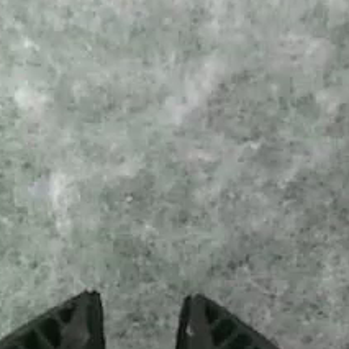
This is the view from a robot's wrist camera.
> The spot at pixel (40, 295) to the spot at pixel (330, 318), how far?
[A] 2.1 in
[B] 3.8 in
[A]
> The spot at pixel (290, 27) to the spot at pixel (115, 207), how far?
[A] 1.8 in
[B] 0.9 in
[A]
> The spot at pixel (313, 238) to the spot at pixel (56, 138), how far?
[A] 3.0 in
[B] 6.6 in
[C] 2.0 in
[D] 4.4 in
[C]
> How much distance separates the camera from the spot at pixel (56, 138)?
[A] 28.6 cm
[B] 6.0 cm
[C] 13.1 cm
[C]
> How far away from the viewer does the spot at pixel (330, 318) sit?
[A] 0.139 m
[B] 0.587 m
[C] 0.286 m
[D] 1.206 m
[A]
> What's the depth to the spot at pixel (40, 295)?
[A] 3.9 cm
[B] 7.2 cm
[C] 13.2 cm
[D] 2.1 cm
[C]
